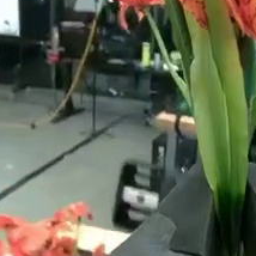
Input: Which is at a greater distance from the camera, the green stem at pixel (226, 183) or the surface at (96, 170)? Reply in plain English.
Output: As for the green stem at pixel (226, 183) and the surface at (96, 170), the farther away is the surface at (96, 170).
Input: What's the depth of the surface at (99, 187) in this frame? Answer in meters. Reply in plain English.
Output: From the lens, the surface at (99, 187) is about 3.067 meters away.
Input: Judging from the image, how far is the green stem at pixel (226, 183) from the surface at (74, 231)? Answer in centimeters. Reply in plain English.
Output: Taking depth into account, the green stem at pixel (226, 183) and the surface at (74, 231) are 34.6 centimeters apart.
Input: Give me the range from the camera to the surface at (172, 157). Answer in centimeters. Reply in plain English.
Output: From where the picture was taken, the surface at (172, 157) is about 224.9 centimeters away.
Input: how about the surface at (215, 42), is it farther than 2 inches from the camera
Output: Yes
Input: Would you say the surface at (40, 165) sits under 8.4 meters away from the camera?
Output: Yes
